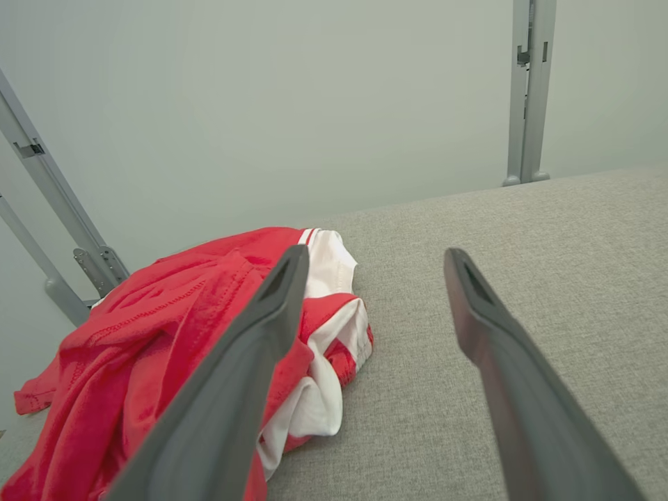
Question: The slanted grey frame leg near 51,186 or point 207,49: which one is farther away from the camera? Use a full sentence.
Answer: Comparing point 207,49 and the slanted grey frame leg near 51,186, the more distant object is the slanted grey frame leg near 51,186.

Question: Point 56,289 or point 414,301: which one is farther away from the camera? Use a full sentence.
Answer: Comparing point 414,301 and point 56,289, the more distant object is point 56,289.

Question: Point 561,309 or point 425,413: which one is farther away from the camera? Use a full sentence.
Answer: Comparing point 425,413 and point 561,309, the more distant object is point 561,309.

